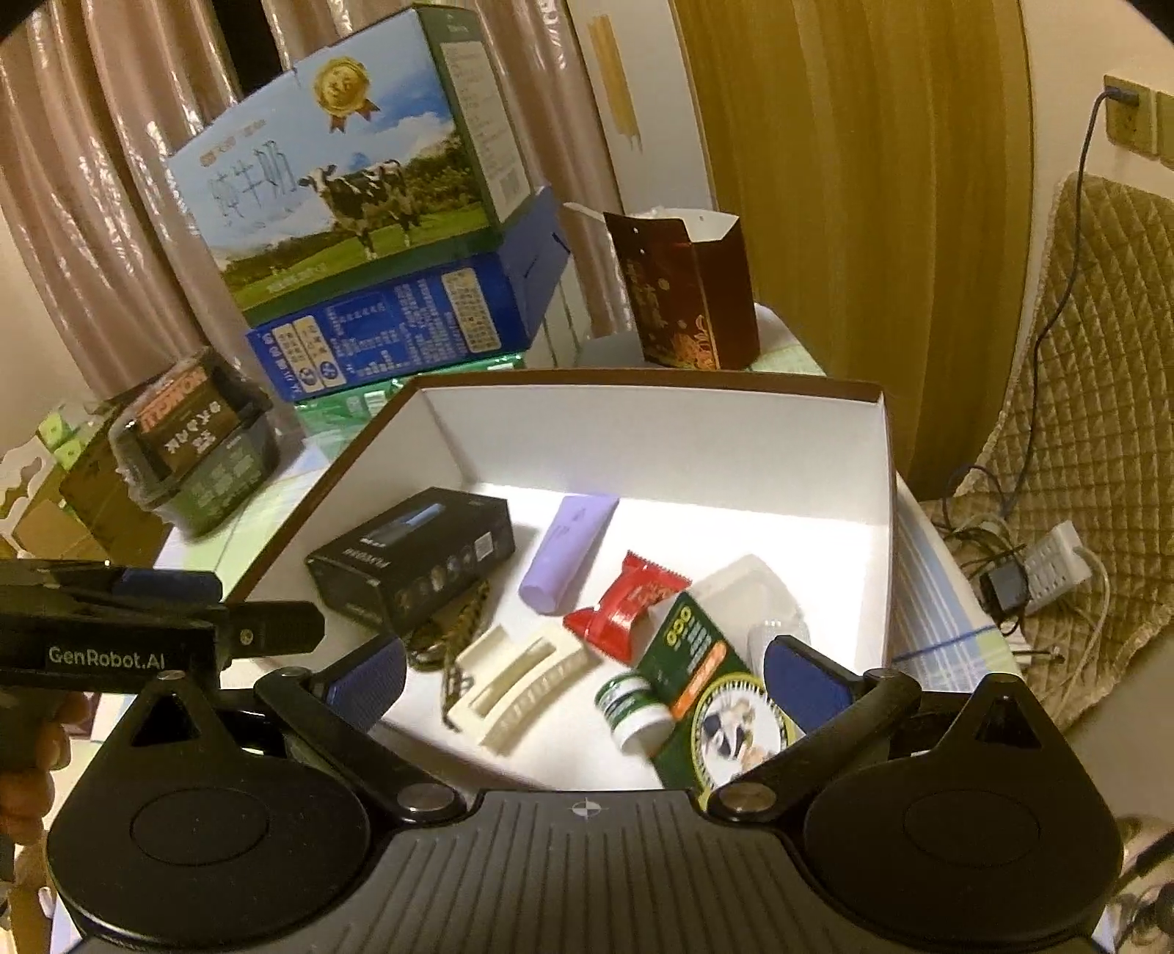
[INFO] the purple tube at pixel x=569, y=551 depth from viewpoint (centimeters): 36.9
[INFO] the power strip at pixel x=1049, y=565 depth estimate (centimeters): 46.8
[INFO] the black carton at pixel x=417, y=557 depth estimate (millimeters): 323
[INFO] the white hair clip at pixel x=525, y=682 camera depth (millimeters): 302
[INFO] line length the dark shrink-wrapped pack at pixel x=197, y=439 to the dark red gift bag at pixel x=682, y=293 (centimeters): 52.3
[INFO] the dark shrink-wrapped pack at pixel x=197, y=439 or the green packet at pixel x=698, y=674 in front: green packet
